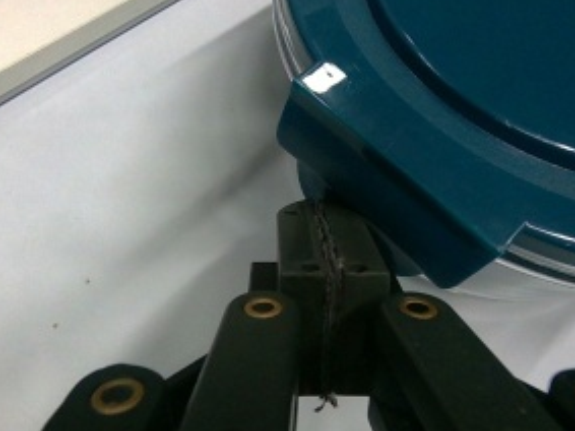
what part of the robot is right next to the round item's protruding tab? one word gripper
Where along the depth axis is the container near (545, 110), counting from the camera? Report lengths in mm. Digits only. 86
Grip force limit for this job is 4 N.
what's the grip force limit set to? The grip force limit is 4 N.
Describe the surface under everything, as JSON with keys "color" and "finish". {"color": "white", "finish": "smooth"}
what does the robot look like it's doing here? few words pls gripping or nudging a lid's edge
